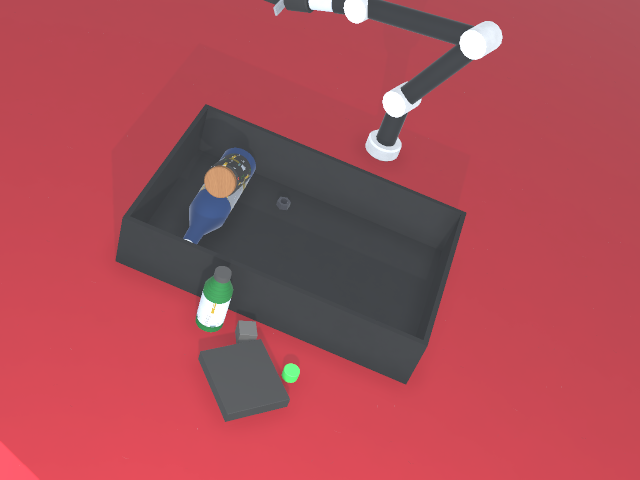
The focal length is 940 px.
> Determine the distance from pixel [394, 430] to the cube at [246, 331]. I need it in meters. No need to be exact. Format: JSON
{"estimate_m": 0.3}
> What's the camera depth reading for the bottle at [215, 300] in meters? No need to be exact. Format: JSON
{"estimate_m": 1.7}
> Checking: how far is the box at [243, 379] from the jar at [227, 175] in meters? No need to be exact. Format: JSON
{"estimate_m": 0.4}
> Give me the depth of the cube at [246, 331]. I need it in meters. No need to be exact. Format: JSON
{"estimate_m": 1.7}
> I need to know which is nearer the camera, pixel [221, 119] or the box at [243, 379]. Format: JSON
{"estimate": "box at [243, 379]"}
